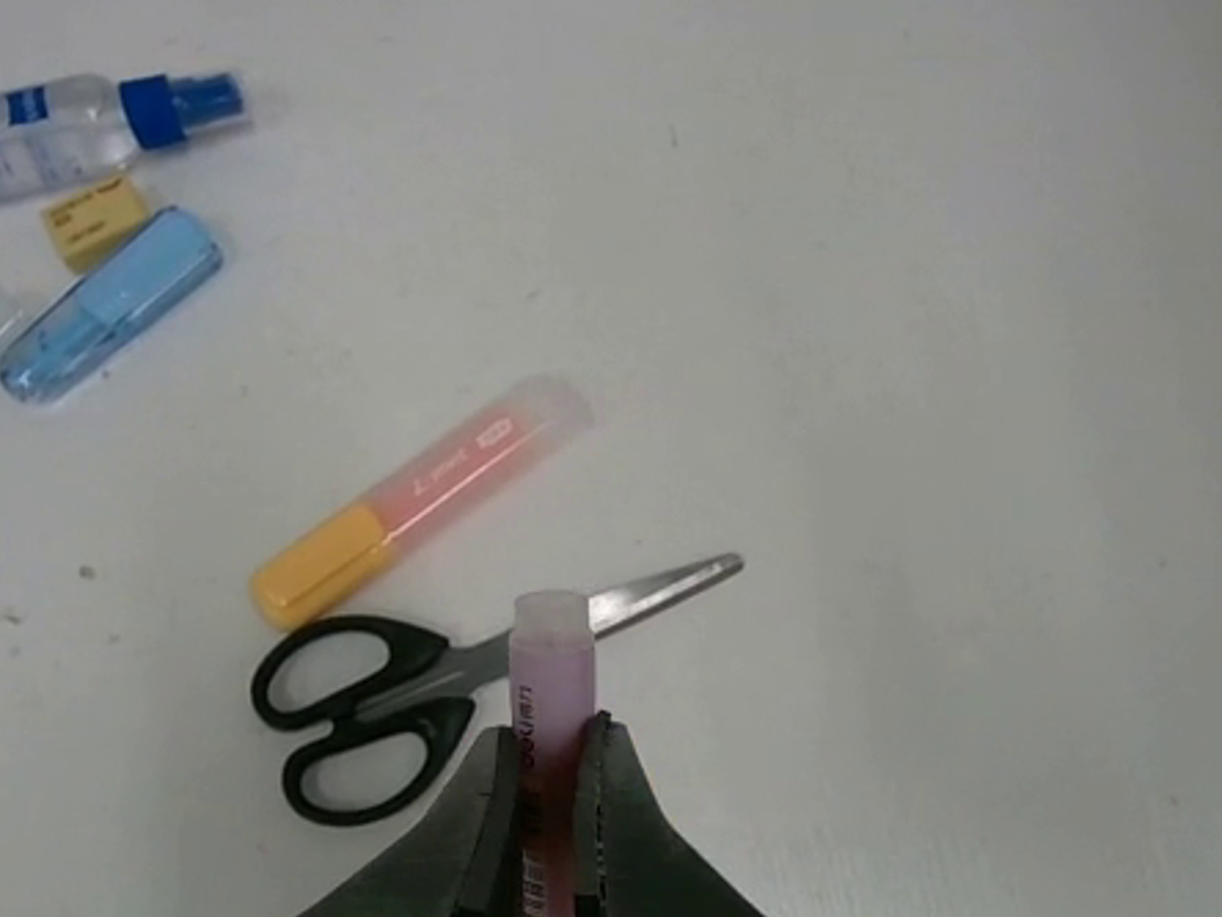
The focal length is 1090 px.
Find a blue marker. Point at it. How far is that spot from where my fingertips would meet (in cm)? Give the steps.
Where the fingertips would meet: pixel (561, 754), depth ≈ 14.9 cm
Blue marker: pixel (169, 260), depth ≈ 36.3 cm
Forward = object depth − fingertip depth = 36.3 − 14.9 = 21.4 cm
Right of the fingertips ≈ -13.9 cm
Down from the fingertips ≈ -13.8 cm
Distance = √(forward² + right² + down²) = √(21.4² + (-13.9)² + (-13.8)²) = 29.0 cm
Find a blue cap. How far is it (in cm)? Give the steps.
Pixel: (163, 108)
Opposite edges: (127, 118), (240, 95)
Span in the image = √((240 − 127)² + (118 − 95)²) = 115 px
Actual span ≈ 3.9 cm
Depth = focal length × actual span ÷ span in the image = 1090 × 3.9 ÷ 115 = 37.0 cm
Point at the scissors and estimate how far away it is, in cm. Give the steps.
Pixel: (419, 695)
Opposite edges: (262, 720), (472, 720)
Span in the image = 472 − 262 = 210 px
Actual span ≈ 6.3 cm
Depth = focal length × actual span ÷ span in the image = 1090 × 6.3 ÷ 210 = 32.7 cm
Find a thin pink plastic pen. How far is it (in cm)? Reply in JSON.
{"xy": [554, 640], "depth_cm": 13.7}
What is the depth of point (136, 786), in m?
0.330
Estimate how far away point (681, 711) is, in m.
0.336
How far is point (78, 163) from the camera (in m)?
0.372
